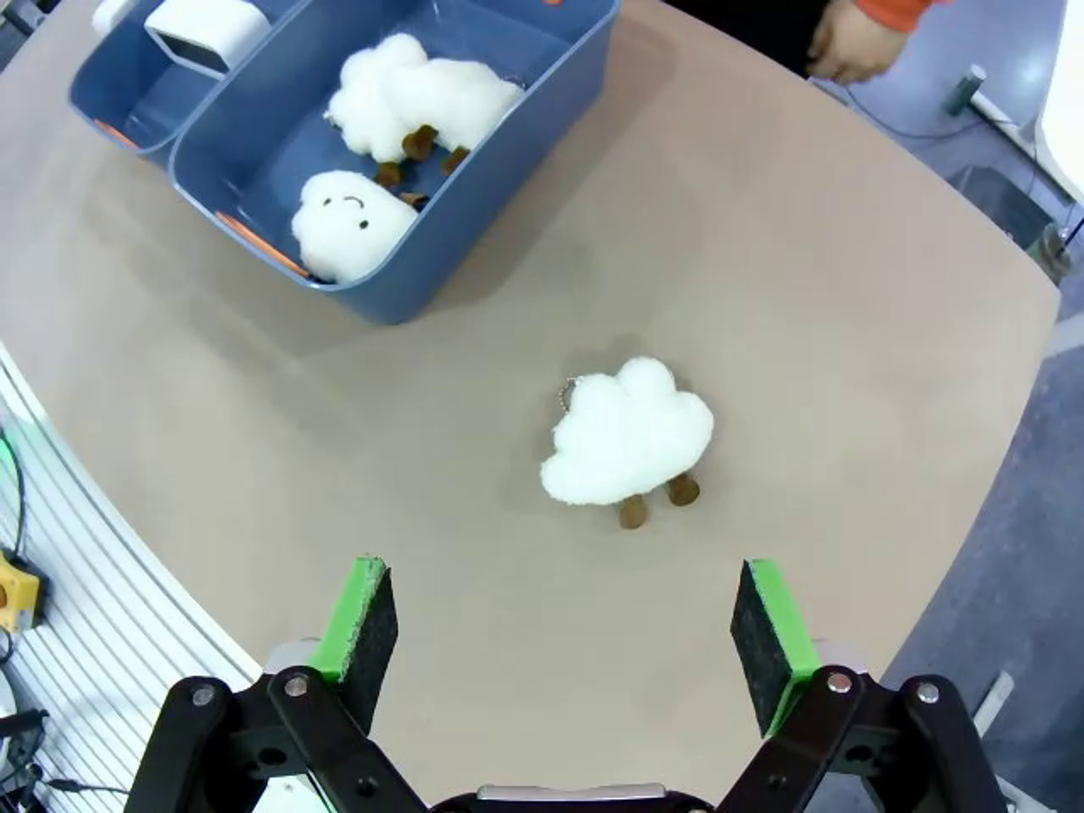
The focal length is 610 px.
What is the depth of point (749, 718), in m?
0.351
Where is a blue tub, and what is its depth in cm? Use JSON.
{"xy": [258, 139], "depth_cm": 39.9}
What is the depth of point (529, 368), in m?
0.392
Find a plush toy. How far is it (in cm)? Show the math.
Pixel: (630, 436)
Opposite edges: (612, 503), (660, 363)
Span in the image = √((660 - 612)² + (503 - 363)²) = 148 px
True span ≈ 8.5 cm
Depth = focal length · true span / span in the image = 610 · 8.5 / 148 = 35.0 cm
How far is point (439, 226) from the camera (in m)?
0.334
